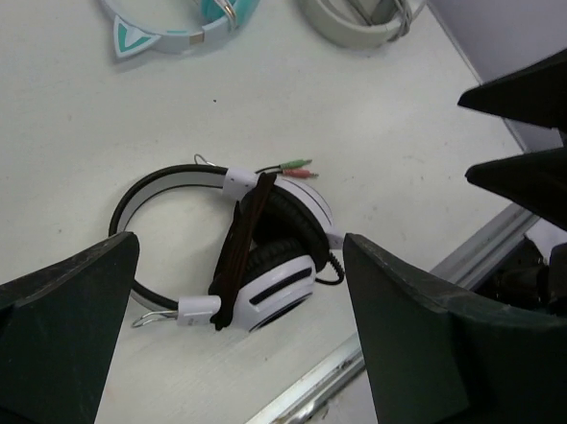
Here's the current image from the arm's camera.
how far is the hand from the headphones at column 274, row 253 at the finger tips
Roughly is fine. The fingertips are 17 cm from the headphones at column 274, row 253.
